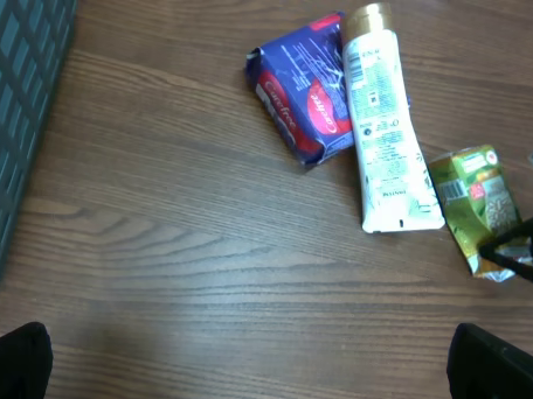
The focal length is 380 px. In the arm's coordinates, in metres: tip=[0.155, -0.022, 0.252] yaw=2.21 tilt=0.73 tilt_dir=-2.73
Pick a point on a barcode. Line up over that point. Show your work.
Barcode: pixel (450, 190)
Where the gripper would land: (186, 316)
Error right in the picture ~ 0.266 m
Error up in the picture ~ 0.128 m
Picture right, in the arm's axes = (cos(yaw), sin(yaw)) = (cos(2.21), sin(2.21)) = (-0.597, 0.803)
Picture up, in the arm's axes = (-sin(yaw), cos(yaw)) = (-0.803, -0.597)
Move = error right * picture right + error up * picture up = 0.266 * (-0.597, 0.803) + 0.128 * (-0.803, -0.597) = (-0.262, 0.137) m
Target = tip + move = (0.155, -0.022) + (-0.262, 0.137) = (-0.107, 0.115) m
Length of the move = sqrt((-0.262)**2 + 0.137**2) = 0.296 m
Lined up before the move (within 0.02 m)? 0.296 >= 0.02, so no
